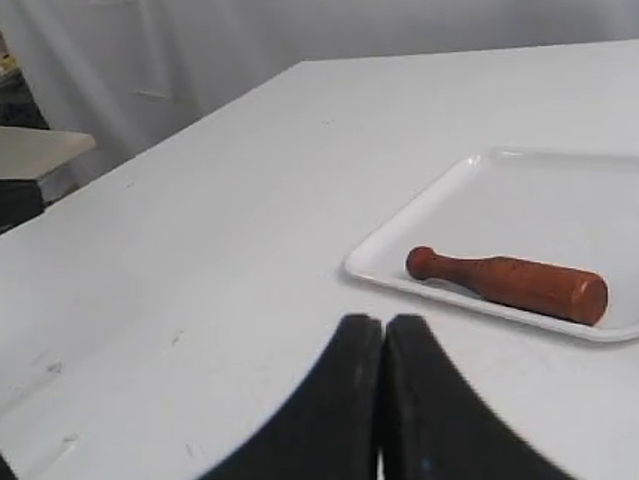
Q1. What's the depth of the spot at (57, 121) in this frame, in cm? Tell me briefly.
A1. It's 263.1 cm away.

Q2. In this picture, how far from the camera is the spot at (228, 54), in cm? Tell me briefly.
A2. 155.9 cm or so.

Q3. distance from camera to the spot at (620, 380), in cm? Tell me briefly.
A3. I'd say 36.2 cm.

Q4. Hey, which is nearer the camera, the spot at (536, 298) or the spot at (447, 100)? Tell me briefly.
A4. It looks like the spot at (536, 298) is nearer.

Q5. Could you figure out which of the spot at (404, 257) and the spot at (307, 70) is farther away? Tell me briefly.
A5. Probably the spot at (307, 70).

